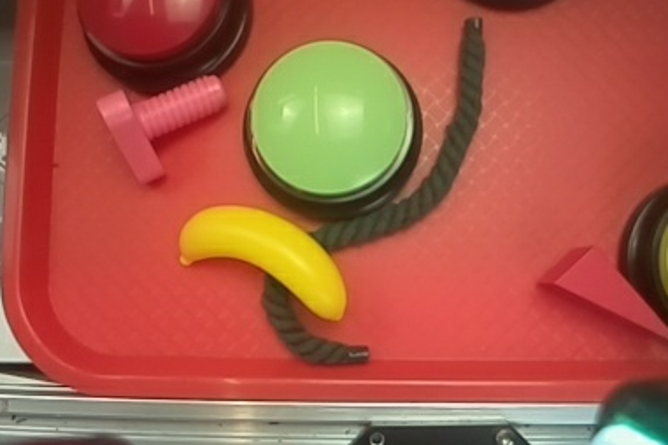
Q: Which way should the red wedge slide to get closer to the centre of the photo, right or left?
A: Left
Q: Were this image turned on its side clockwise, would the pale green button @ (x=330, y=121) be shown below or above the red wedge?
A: Above
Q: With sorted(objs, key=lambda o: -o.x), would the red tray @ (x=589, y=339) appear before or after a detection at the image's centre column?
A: Before
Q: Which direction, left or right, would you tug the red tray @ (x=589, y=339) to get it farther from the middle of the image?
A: Right
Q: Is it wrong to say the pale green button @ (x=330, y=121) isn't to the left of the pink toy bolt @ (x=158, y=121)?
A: No
